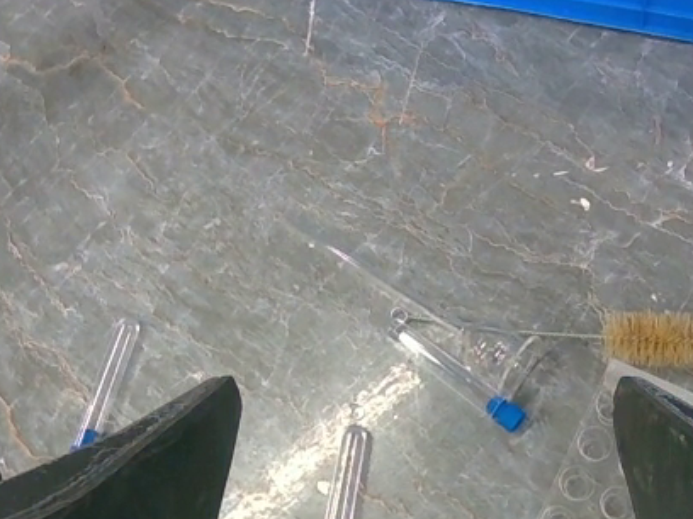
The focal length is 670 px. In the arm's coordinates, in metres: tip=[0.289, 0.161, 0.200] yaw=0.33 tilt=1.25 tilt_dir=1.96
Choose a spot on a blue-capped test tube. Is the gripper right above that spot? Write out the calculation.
Blue-capped test tube: pixel (343, 494)
Where the gripper would land: (493, 490)
Error right in the image ≈ -0.074 m
Error up in the image ≈ -0.001 m
Image right, in the arm's axes = (cos(yaw), sin(yaw)) = (cos(0.33), sin(0.33)) = (0.946, 0.324)
Image up, in the arm's axes = (-sin(yaw), cos(yaw)) = (-0.324, 0.946)
Move = error right × image right + error up × image up = -0.074 × (0.946, 0.324) + (-0.001) × (-0.324, 0.946) = (-0.070, -0.025) m
Target = tip + move = (0.289, 0.161) + (-0.070, -0.025) = (0.219, 0.136) m
Distance to move = √((-0.070)² + (-0.025)²) = 0.074 m
Lined up (within 0.02 m)? 0.074 ≥ 0.02, so no
